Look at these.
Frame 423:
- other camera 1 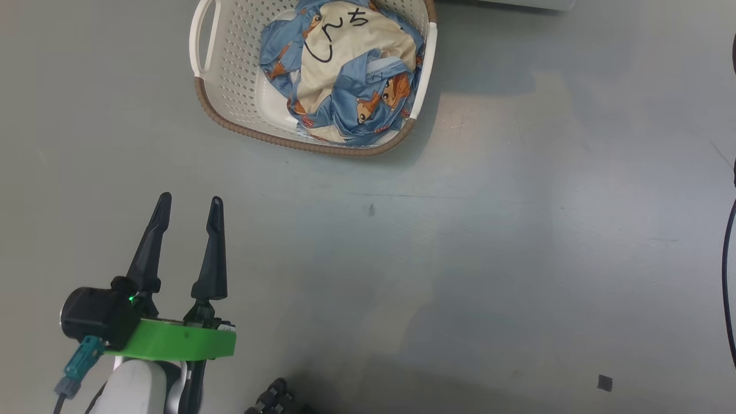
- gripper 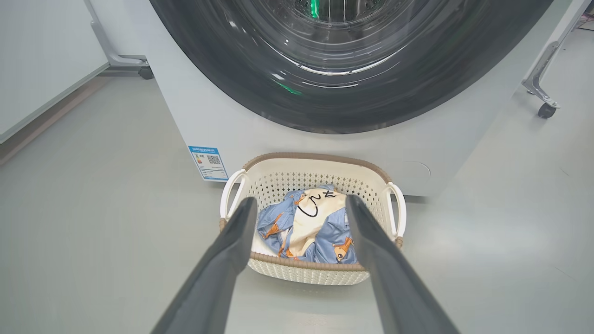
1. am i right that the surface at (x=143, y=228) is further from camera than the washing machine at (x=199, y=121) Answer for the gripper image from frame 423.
Yes
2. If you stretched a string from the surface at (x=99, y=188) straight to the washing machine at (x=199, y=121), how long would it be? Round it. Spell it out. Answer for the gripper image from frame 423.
Fifteen inches
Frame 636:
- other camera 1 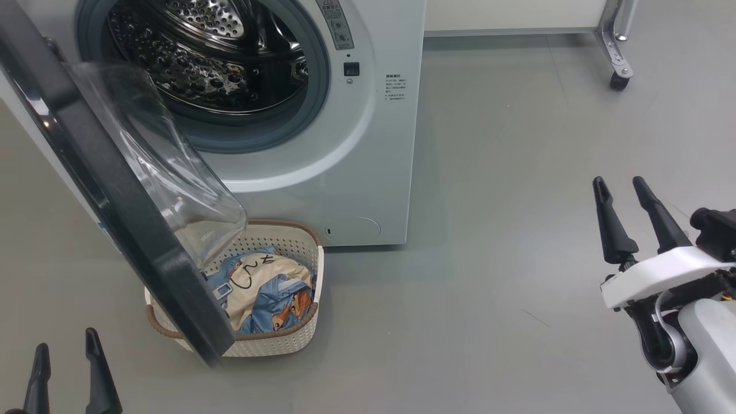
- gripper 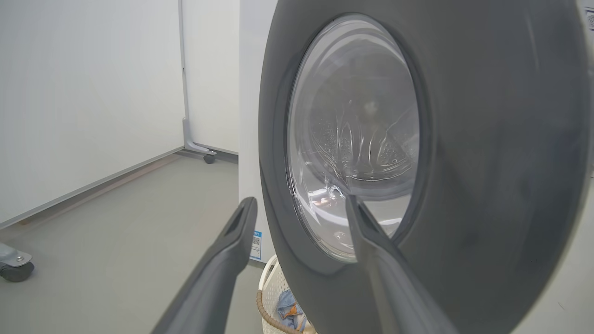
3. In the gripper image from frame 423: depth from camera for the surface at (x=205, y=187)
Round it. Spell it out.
Twenty-three inches
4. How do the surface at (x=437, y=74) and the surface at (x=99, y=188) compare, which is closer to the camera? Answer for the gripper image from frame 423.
The surface at (x=437, y=74)
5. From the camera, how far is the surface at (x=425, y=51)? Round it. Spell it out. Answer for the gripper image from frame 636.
Five inches
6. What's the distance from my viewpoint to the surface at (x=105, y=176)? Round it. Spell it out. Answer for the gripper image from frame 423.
Twenty-four inches
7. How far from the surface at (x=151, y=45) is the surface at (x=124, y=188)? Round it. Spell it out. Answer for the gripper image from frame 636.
Twenty-three inches
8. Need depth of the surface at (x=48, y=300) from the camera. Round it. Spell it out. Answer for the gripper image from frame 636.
Twenty inches
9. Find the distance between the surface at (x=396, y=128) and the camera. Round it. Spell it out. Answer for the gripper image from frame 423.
Sixteen inches
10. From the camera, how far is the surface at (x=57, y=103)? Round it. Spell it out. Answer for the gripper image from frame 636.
Twenty-seven inches
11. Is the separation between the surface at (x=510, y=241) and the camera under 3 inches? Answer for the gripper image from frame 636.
No
